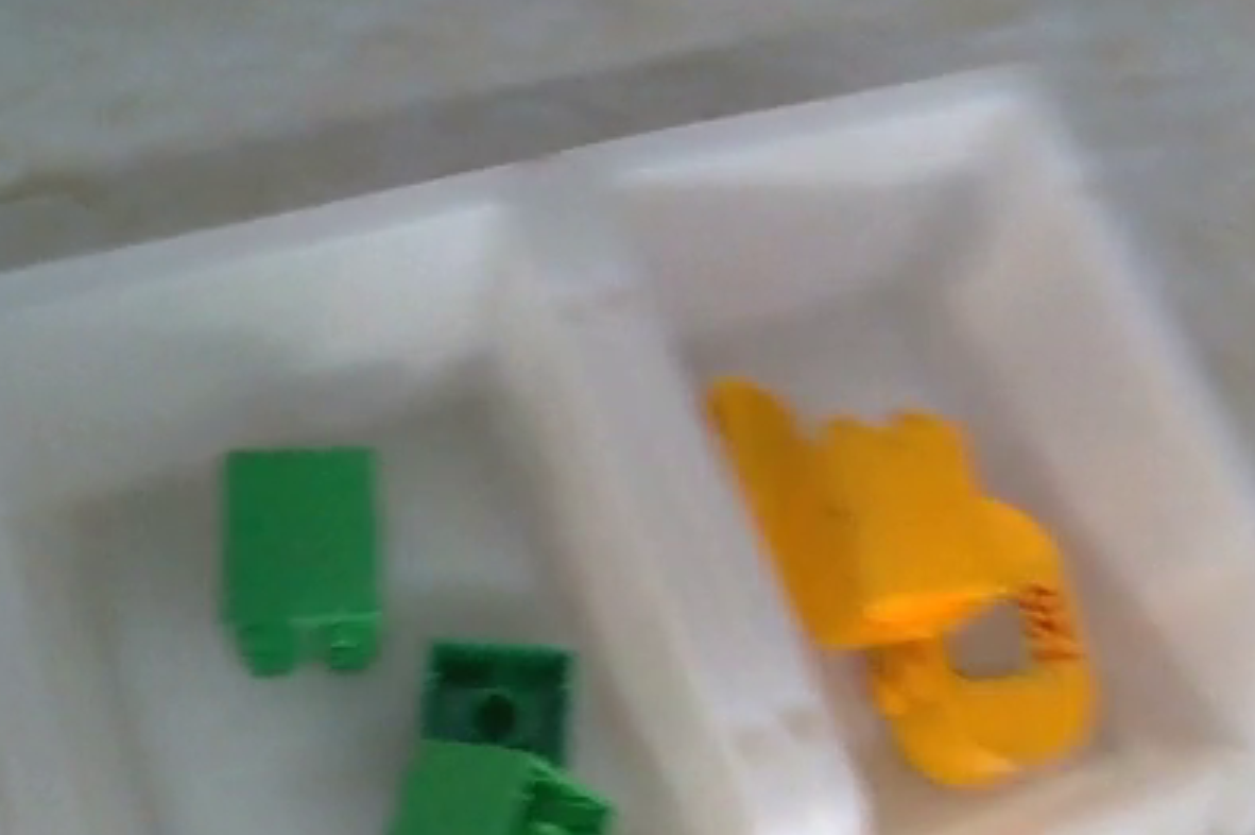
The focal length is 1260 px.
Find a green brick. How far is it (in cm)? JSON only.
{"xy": [492, 693], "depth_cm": 26.7}
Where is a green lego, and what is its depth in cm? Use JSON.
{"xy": [301, 543], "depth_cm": 26.0}
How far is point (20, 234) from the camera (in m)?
0.31
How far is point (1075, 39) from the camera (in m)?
0.40
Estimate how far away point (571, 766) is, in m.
0.28
